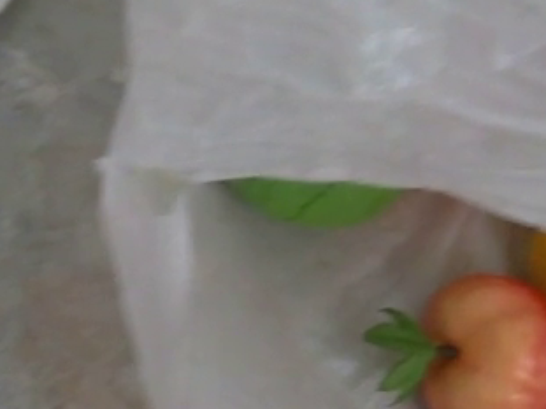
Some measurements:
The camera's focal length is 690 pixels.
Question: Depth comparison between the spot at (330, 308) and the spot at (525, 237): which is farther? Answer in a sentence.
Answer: The spot at (525, 237) is the farther one.

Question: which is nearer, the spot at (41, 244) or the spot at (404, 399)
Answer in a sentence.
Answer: The spot at (41, 244) is closer.

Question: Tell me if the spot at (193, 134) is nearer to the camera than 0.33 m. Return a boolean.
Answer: True

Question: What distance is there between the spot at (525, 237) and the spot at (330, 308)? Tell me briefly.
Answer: Somewhere around 0.109 m.

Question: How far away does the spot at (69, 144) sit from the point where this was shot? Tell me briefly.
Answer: 0.243 m, roughly.

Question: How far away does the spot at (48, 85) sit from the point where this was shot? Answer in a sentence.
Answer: I'd say 0.248 m.

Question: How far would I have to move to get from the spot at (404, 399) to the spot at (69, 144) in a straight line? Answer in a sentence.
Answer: It's about 0.155 m.

